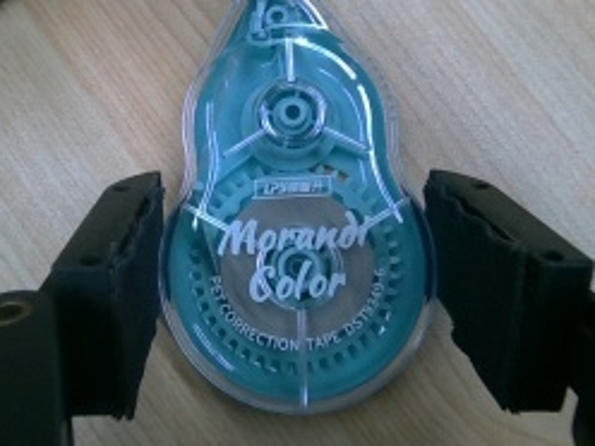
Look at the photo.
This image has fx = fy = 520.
Prompt: Work out how long the teal correction tape dispenser is. Round it.
Response: 6 centimetres

Prompt: Not the length, the width: how wide is the teal correction tape dispenser? Round it.
Response: 4 centimetres

Prompt: What is the depth value of the teal correction tape dispenser? Round it.
Response: 8 centimetres

